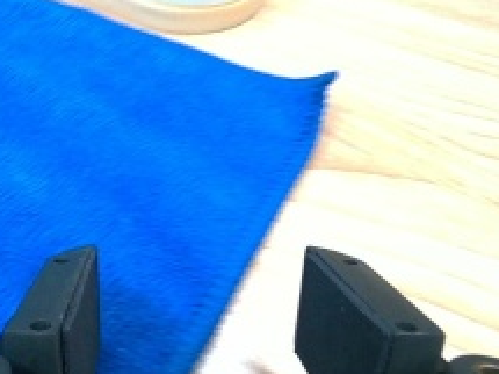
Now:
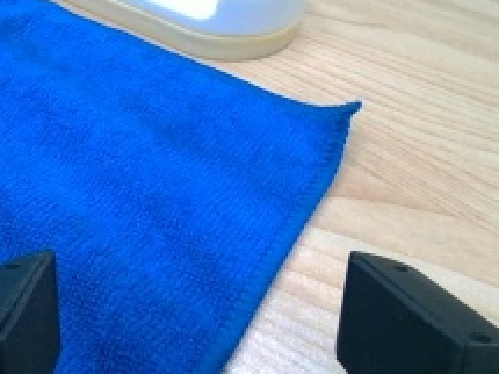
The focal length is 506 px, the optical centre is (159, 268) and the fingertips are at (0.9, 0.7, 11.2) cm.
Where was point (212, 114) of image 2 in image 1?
[180, 92]
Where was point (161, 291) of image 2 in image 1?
[128, 279]
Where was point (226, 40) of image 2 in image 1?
[189, 11]
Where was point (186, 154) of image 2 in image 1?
[155, 133]
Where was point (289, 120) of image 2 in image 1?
[263, 94]
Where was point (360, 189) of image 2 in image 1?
[336, 159]
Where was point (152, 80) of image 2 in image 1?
[116, 58]
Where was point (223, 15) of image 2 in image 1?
out of view
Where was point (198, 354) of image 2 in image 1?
[169, 345]
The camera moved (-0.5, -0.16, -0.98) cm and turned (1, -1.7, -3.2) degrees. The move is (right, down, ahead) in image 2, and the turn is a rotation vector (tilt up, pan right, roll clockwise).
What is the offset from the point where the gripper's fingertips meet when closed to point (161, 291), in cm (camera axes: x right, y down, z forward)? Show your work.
Match in image 1: (128, 279)
Lens distortion: small
With the camera's turn undone = (128, 279) rotated by (-1, 1.7, 3.2) degrees = (142, 286)
Parallax in x = 142 - 161 = -19 px
Pixels from centre = 142 - 159 = -17 px
Depth = (focal length · move right - pixels from centre · move ahead) / parallax = (506 · (-0.5) - (-17) · (-0.98)) / (-19) = (-253 - 16.66) / (-19) = -269.66 / (-19) = 14.2 cm
Right of the camera = (x - centre x) · depth / focal length = (161 - 159) · 14.2 / 506 = 0.1 cm
Down from the camera = (y - centre y) · depth / focal length = (291 - 268) · 14.2 / 506 = 0.6 cm
From the fingertips = (right, down, depth) - fingertips = (0.1, 0.6, 14.2) - (0.9, 0.7, 11.2) = (-0.8, -0.1, 3.0) cm
Between the fingers? no
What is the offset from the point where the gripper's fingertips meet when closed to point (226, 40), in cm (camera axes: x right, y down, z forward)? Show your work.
Match in image 1: (189, 11)
Lens distortion: small
With the camera's turn undone = (189, 11) rotated by (-1, 1.7, 3.2) degrees = (218, 24)
Parallax in y = 24 - 40 = -16 px
Pixels from centre = 24 - 268 = -244 px
Depth = (focal length · move down - pixels from centre · move ahead) / parallax = (506 · (-0.16) - (-244) · (-0.98)) / (-16) = (-80.96 - 239.12) / (-16) = -320.08 / (-16) = 20.0 cm
Right of the camera = (x - centre x) · depth / focal length = (226 - 159) · 20.0 / 506 = 2.6 cm
Down from the camera = (y - centre y) · depth / focal length = (40 - 268) · 20.0 / 506 = -9.0 cm
From the fingertips = (right, down, depth) - fingertips = (2.6, -9.0, 20.0) - (0.9, 0.7, 11.2) = (1.7, -9.7, 8.8) cm
Between the fingers? no
